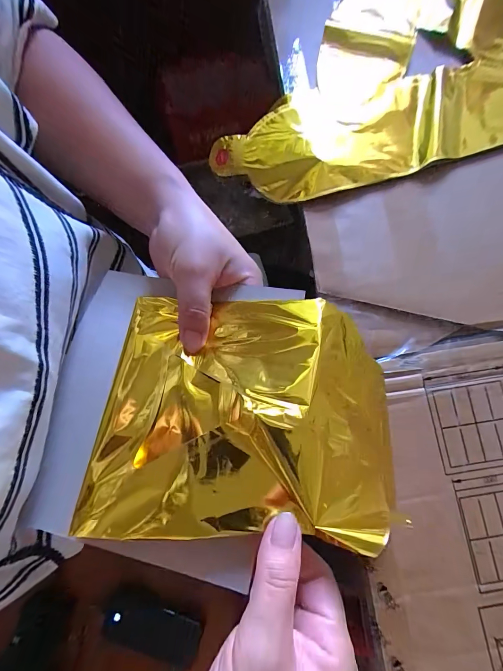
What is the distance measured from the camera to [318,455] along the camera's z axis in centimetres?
16.8

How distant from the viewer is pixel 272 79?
353mm

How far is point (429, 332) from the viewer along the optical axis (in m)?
0.273

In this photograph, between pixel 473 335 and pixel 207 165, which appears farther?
pixel 207 165

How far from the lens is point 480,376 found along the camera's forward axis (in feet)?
0.853

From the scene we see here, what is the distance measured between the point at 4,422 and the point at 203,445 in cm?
10.2

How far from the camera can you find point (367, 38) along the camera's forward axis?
0.338 meters

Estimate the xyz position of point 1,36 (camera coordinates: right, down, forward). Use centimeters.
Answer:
(-15.3, -18.3, 21.1)

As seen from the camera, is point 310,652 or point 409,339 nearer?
point 310,652

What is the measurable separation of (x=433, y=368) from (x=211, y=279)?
20.8 centimetres

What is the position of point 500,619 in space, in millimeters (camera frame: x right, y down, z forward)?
(193, 219, 213)

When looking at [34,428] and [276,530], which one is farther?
[34,428]

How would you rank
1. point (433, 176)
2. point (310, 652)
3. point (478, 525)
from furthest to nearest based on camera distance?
point (433, 176) → point (478, 525) → point (310, 652)

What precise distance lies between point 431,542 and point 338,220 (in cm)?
29.0

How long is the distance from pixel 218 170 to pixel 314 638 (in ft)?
1.203

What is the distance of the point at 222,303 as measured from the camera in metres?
0.227

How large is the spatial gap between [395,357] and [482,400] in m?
0.083

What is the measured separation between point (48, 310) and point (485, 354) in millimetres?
339

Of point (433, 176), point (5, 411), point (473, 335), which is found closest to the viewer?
point (5, 411)

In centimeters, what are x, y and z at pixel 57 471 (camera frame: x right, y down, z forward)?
(-15.5, 11.0, 25.1)

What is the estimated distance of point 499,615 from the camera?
21.4cm

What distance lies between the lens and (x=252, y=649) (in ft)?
0.396

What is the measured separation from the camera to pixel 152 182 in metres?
0.221
